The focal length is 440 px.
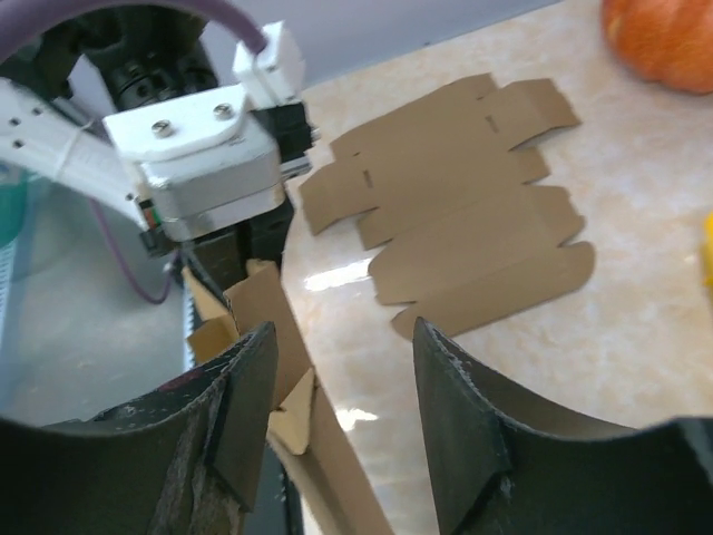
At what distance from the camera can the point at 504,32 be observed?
2.054 ft

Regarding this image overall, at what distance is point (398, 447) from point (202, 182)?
1.400ft

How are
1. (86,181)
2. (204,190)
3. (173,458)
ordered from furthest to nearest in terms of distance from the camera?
1. (86,181)
2. (204,190)
3. (173,458)

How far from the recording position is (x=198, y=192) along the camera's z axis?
0.135m

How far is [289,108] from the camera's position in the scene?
14.3 cm

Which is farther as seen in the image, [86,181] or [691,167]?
[691,167]

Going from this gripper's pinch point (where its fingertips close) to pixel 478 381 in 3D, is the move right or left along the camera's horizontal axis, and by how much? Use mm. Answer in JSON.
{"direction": "right", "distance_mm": 30}

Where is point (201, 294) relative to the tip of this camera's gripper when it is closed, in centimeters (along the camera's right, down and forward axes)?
(-9.9, -0.5, 13.9)

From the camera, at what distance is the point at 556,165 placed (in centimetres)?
53.9

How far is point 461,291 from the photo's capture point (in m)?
0.513

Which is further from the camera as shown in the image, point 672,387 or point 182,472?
point 672,387

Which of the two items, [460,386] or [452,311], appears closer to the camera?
[460,386]

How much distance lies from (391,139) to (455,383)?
0.555 m

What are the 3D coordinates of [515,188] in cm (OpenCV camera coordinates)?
(19.4, -10.1, 53.2)

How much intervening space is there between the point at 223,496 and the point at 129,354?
613 mm

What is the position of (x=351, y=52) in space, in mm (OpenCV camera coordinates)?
(-8, -351, 699)

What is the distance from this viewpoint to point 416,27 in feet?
2.213

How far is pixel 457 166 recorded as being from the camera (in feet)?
1.849

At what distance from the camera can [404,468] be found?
47.6 centimetres

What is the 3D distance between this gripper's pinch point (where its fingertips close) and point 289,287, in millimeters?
446

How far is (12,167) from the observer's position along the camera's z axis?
75.4cm

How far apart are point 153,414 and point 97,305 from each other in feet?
2.266

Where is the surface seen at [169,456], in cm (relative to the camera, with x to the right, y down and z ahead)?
(-2.5, 2.5, 5.9)

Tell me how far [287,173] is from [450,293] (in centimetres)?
39.2

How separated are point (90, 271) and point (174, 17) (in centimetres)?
63.4

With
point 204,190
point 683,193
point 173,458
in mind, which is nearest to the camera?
point 173,458

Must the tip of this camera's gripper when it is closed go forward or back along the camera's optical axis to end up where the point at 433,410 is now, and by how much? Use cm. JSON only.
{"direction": "back", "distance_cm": 3.7}
